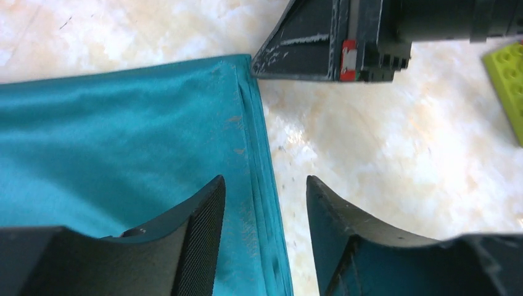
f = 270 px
Query: Relative to the gripper, how far over to the left or right is the soft teal-green cloth napkin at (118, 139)?
(A) right 11 cm
(B) left 11 cm
Result: (B) left 11 cm
Query: Quick check: fingertips to the soft teal-green cloth napkin, along the approach axis, how far?
(A) 6 cm
(B) 10 cm
Result: (A) 6 cm
